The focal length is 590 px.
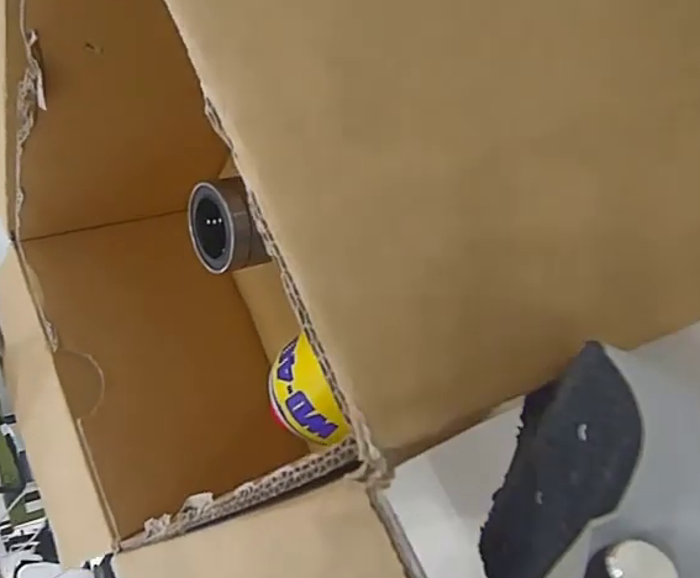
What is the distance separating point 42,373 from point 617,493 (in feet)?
1.372

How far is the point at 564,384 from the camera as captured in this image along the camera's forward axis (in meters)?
0.099

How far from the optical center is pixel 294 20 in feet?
0.385

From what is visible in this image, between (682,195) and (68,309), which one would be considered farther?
(68,309)

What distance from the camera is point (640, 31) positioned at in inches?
5.18

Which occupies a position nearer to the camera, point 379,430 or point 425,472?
point 379,430

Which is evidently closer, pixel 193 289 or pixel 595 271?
pixel 595 271

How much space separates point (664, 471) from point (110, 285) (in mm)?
413

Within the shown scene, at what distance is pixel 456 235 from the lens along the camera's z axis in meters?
0.112

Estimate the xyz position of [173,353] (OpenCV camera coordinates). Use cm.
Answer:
(-13.6, 5.0, 42.9)

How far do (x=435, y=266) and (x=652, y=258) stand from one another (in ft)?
0.145

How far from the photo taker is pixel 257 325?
0.462 m

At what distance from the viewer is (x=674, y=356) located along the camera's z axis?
0.229 metres

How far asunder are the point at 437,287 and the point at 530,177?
0.029 m

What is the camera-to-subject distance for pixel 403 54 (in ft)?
0.394

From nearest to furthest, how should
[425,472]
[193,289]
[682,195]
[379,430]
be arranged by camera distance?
[379,430]
[682,195]
[425,472]
[193,289]

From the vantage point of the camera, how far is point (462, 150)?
11.6 centimetres

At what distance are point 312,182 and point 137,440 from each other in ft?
1.122

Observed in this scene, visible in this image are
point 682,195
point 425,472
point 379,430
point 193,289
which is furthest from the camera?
point 193,289

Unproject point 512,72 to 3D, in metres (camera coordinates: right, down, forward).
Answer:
(0.031, -0.042, 0.123)

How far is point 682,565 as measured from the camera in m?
0.077

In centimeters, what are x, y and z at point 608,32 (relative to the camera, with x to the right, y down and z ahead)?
(5.1, -5.1, 13.0)

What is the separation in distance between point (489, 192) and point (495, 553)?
0.063 metres
